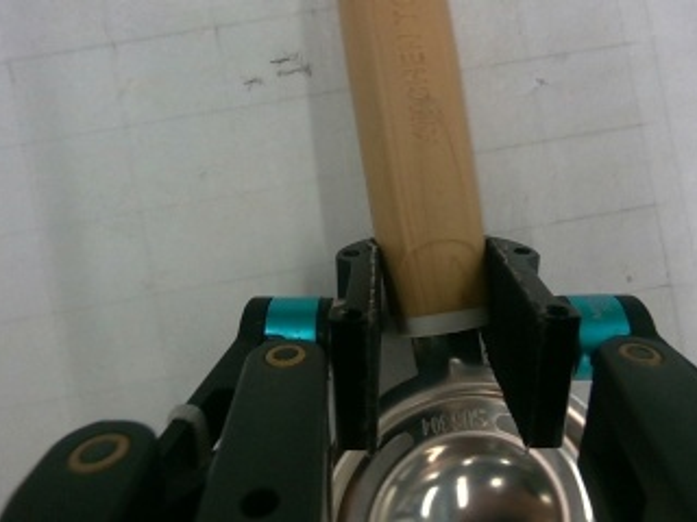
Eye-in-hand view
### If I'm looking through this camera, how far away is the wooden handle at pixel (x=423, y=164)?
81 millimetres

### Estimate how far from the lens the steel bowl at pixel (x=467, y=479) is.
85 millimetres

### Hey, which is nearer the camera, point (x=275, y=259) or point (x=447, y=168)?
Point (x=447, y=168)

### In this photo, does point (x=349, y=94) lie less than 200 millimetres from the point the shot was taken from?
Yes

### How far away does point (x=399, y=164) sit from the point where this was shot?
81 millimetres

